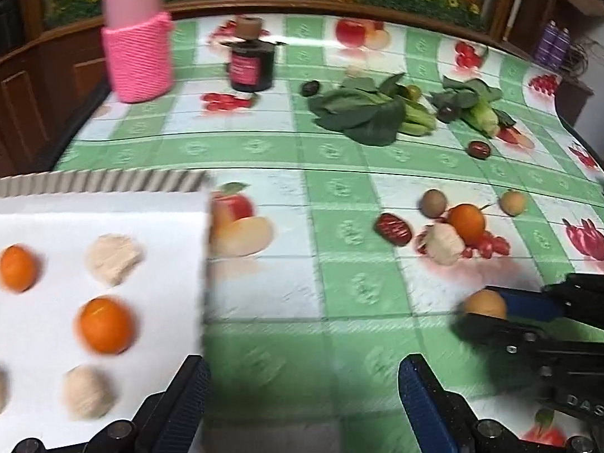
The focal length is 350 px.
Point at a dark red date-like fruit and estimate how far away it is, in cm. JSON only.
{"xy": [390, 227], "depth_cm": 23.7}
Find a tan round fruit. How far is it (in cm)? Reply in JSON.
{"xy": [489, 303], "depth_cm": 18.6}
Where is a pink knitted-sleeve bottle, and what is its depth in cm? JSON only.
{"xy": [136, 30], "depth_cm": 26.8}
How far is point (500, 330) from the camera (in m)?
0.17
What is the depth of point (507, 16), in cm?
95.0
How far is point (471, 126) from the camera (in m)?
0.39
